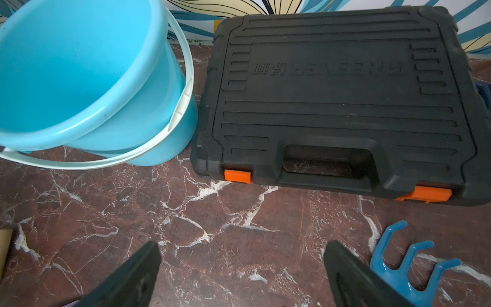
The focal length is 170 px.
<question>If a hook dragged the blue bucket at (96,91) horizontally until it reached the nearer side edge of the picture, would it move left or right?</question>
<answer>Left.</answer>
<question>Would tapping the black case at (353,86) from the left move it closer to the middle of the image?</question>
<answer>No.</answer>
